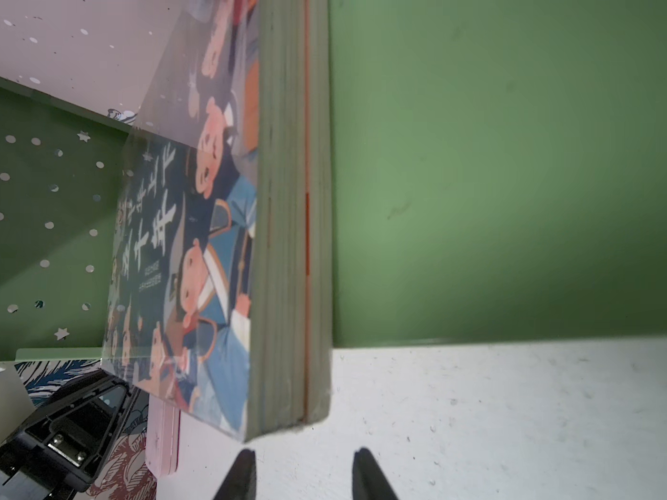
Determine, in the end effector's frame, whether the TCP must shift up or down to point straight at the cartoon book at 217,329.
Move up.
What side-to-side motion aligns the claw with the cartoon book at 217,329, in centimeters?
Around 2.2cm left.
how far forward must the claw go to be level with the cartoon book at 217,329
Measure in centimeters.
Approx. 1.1cm.
